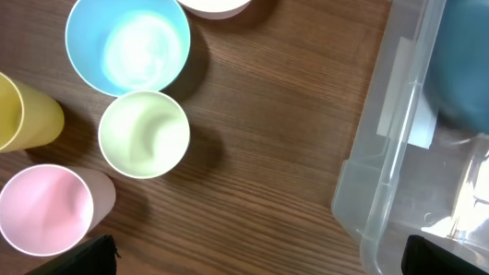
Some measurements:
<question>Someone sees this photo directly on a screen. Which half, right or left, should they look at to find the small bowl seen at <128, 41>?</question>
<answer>Left.</answer>
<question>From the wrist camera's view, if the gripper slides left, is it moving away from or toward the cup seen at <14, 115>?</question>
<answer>Toward.</answer>
